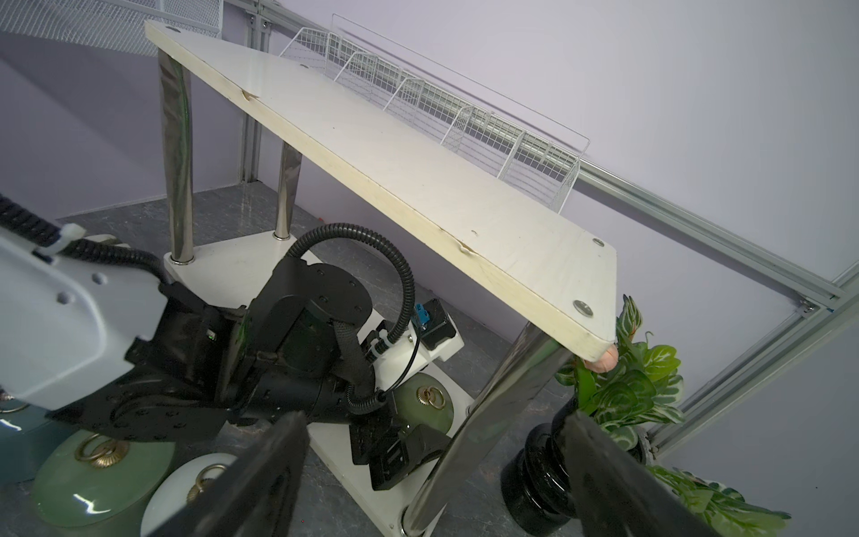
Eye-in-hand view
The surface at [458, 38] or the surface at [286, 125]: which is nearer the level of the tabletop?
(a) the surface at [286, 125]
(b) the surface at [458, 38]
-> a
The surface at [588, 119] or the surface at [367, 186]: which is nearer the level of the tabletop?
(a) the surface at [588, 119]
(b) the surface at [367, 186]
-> b
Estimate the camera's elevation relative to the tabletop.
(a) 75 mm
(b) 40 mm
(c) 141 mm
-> a
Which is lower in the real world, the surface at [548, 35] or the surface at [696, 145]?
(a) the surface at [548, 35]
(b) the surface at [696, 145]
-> b
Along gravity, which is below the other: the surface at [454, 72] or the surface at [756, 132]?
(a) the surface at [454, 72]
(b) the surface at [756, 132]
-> a
